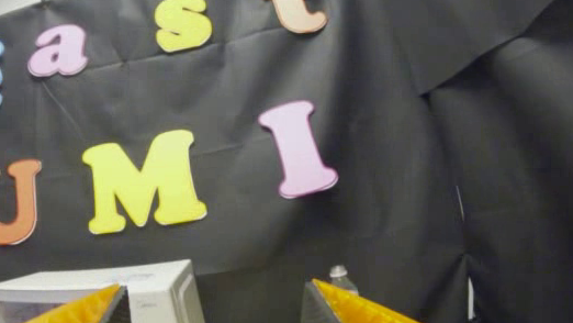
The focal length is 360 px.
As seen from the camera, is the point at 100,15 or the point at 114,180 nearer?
the point at 114,180

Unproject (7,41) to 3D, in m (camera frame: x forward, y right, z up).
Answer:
(0.914, -1.001, 0.512)

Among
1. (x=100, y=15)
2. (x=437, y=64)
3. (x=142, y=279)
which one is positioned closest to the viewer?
(x=142, y=279)

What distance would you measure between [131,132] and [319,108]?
567 mm

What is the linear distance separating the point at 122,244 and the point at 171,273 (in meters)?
0.343

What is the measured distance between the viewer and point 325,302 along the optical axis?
14.2 centimetres

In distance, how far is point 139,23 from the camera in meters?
1.055

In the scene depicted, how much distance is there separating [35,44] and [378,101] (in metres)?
1.201

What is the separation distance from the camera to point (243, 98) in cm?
101.8

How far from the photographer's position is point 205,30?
3.531 feet

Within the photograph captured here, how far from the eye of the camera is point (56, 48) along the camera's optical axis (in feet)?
3.209

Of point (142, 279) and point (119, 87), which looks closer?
point (142, 279)

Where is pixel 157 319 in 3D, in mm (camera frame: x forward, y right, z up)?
(489, -193, -295)

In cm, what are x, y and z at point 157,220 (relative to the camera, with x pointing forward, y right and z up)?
(90.6, -34.7, -18.7)

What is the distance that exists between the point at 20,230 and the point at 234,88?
2.727 feet

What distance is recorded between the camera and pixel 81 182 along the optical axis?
2.957 feet

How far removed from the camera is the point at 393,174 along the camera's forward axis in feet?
3.183

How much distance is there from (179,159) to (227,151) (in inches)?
5.55

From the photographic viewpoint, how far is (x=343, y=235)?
92.9cm

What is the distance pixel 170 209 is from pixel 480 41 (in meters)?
0.968

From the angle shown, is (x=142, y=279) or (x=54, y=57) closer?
(x=142, y=279)

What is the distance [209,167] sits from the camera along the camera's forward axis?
37.77 inches

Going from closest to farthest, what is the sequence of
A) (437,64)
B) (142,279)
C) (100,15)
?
(142,279) → (437,64) → (100,15)
